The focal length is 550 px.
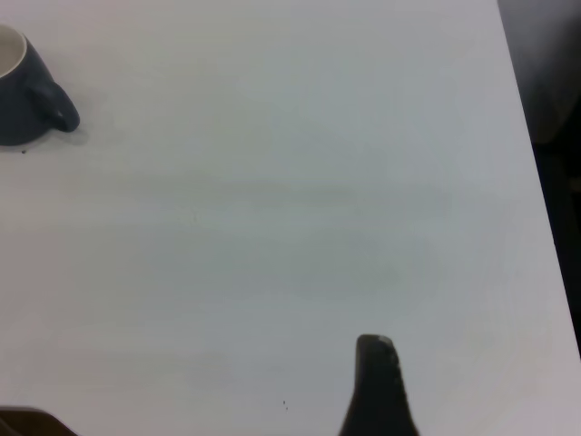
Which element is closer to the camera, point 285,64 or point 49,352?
point 49,352

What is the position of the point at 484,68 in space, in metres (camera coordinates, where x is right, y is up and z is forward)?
(0.227, 0.176, 0.635)

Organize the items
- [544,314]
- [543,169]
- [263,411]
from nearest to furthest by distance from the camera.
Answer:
[263,411]
[544,314]
[543,169]

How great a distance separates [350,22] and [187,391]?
0.46m

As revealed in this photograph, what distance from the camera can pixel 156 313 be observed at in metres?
0.48

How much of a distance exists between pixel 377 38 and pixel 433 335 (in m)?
0.36

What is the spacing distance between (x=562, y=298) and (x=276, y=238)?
0.27 metres

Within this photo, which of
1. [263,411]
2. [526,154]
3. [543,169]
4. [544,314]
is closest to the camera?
[263,411]

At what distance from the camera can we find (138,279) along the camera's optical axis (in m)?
0.50

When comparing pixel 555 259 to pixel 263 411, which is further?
pixel 555 259

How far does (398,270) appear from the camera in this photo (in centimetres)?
51.0

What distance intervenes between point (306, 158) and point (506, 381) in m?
0.28

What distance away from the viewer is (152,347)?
467 millimetres

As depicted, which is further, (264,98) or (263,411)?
(264,98)

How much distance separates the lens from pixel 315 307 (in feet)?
1.61

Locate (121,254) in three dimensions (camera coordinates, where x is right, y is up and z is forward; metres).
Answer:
(-0.150, -0.029, 0.507)

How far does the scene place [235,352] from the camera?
468 mm

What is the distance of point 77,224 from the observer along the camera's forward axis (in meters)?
0.52

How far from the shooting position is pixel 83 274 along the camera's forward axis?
0.50 meters

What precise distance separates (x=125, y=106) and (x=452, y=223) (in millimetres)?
358

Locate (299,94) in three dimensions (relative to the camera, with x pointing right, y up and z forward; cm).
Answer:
(1.5, 14.0, 60.7)

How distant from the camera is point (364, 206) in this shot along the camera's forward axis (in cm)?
54.2

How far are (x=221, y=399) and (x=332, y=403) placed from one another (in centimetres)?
9.1
